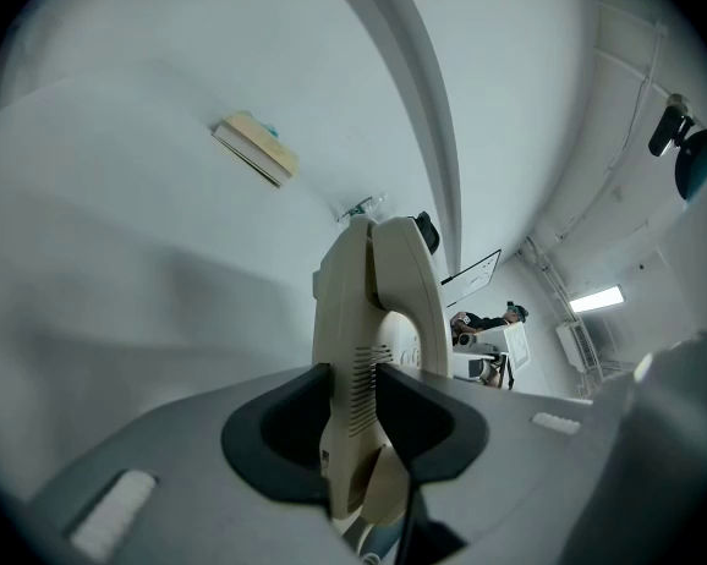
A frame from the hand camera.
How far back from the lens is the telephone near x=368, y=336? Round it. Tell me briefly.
Roughly 10 cm from the viewpoint.

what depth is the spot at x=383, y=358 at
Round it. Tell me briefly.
Maybe 11 cm.

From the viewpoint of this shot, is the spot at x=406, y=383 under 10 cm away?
yep

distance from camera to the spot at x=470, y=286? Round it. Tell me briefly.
212 cm from the camera.

